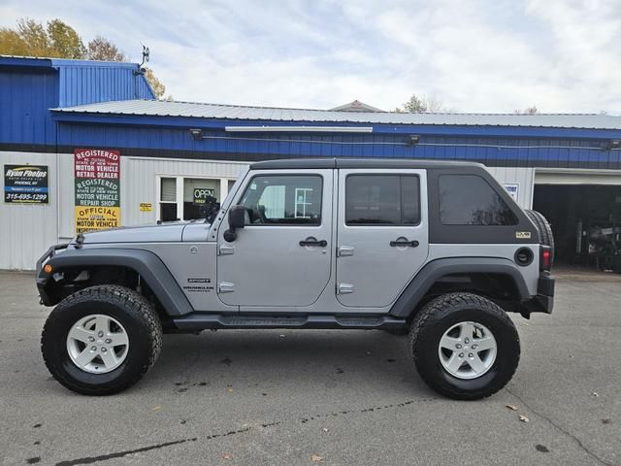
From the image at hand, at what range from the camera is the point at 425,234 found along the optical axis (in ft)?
11.8

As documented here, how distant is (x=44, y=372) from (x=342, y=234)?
10.5 feet

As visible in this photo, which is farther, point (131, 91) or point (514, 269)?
point (131, 91)

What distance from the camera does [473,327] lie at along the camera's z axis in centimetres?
351

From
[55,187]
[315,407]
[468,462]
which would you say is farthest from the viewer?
[55,187]

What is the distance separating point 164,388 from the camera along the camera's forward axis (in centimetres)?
359

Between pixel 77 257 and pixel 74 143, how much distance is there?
281 inches

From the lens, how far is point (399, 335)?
5195 millimetres

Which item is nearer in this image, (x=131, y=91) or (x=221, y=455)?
(x=221, y=455)

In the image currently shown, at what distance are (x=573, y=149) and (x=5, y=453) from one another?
38.6 feet

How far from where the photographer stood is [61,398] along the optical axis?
3387 millimetres

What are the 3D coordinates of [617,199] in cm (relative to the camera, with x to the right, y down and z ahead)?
(994, -108, 1295)

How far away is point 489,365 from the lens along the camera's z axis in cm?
347

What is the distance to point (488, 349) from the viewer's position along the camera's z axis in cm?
349

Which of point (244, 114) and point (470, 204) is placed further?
point (244, 114)

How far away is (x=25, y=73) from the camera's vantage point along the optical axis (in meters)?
9.28

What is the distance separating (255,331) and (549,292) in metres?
3.44

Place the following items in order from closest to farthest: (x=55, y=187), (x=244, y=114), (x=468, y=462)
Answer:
1. (x=468, y=462)
2. (x=55, y=187)
3. (x=244, y=114)

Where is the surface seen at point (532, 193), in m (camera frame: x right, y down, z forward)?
(5.60, -0.99, 10.10)

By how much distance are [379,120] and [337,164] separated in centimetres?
730

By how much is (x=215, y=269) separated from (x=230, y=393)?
110 cm

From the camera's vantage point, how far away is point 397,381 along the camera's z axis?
3875mm

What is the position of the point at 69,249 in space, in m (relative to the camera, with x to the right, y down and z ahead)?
(-2.18, 0.15, 3.61)
